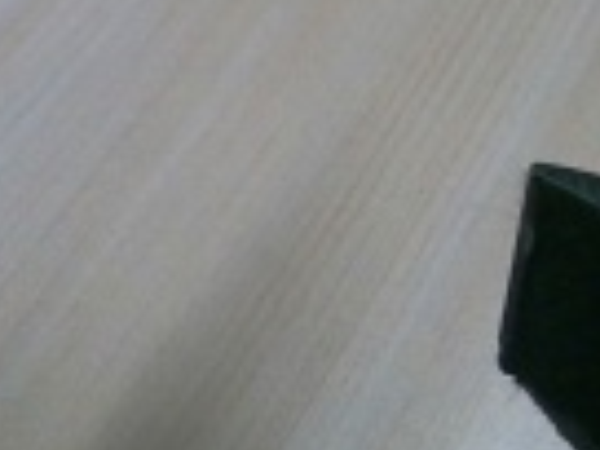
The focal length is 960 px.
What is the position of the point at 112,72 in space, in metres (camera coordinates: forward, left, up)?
(0.163, 0.032, 0.026)

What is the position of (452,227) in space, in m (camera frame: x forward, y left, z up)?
(0.169, -0.024, 0.000)

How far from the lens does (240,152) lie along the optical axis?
163mm

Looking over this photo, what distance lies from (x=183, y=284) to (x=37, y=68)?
0.045 meters

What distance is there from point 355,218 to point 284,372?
0.030m

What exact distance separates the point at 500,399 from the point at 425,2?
2.93 inches

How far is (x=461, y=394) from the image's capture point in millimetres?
156

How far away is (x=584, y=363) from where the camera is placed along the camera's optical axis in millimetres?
94

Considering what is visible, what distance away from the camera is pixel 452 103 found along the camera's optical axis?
0.180m

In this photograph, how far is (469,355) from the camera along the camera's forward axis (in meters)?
0.160

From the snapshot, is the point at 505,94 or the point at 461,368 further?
the point at 505,94

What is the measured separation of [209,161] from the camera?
0.528 feet

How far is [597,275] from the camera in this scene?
0.300ft

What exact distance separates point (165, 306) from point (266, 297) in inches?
0.64

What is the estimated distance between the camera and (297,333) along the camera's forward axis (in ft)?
0.501

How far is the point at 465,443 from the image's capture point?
153 mm

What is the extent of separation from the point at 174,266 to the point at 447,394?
0.148 ft

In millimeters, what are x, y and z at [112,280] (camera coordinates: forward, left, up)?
(147, 29, -9)

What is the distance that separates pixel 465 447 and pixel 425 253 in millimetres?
31
